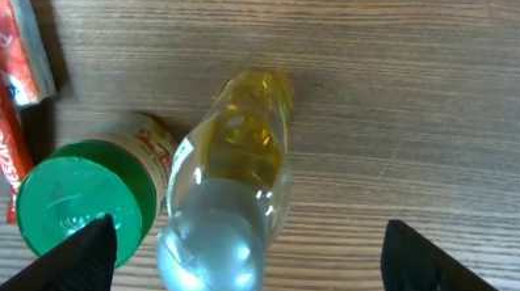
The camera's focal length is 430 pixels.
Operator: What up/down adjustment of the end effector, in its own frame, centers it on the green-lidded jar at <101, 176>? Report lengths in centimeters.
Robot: down 5.3 cm
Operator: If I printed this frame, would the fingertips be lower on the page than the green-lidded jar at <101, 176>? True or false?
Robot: true
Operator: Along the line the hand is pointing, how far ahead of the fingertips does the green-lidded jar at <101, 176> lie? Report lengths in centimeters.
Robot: 9.4 cm
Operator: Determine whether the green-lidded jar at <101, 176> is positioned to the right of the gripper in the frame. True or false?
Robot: false
